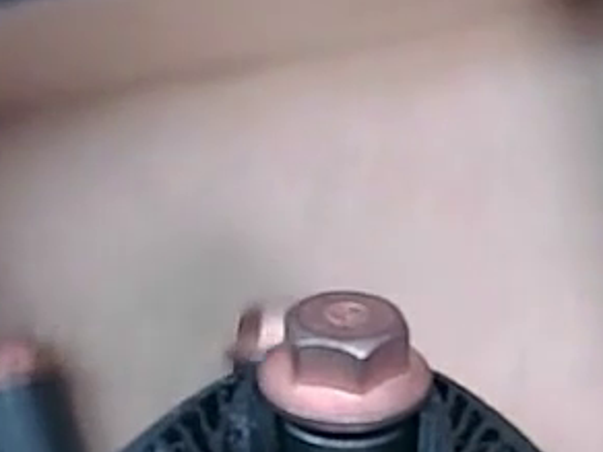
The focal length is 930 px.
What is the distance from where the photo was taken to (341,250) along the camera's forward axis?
17.5cm

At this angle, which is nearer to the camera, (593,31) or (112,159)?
(593,31)

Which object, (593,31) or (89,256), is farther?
(89,256)

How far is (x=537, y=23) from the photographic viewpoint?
168 millimetres

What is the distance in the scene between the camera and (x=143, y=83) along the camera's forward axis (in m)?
0.186

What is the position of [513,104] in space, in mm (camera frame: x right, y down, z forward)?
(39, -22, 168)

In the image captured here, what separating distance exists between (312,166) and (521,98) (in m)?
0.041

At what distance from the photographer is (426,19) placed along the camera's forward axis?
6.65 inches

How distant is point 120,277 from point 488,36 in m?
0.085

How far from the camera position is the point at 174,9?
15.8 centimetres

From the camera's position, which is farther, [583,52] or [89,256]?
[89,256]

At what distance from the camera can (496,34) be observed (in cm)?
17.1

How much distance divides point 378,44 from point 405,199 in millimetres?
30

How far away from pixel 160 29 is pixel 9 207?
0.187ft

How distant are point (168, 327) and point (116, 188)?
3.0 cm

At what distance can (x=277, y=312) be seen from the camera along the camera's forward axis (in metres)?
0.176

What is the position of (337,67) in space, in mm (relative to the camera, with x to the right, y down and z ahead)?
(7, -30, 180)

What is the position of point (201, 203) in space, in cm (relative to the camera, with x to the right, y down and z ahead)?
(-1.9, -0.4, 18.5)

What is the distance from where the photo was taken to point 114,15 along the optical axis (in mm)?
158

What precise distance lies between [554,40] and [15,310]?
0.118 meters

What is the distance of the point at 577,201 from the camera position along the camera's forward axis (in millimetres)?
162
